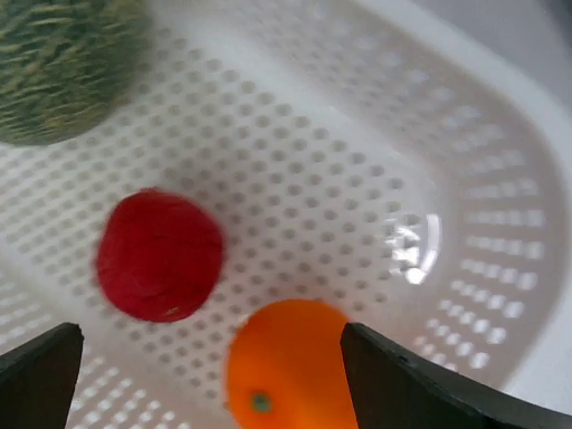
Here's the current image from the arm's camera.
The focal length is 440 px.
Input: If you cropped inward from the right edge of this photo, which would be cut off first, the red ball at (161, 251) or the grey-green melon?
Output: the red ball
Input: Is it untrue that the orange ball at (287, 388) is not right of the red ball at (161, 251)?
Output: yes
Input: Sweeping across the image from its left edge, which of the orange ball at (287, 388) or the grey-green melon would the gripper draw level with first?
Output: the grey-green melon
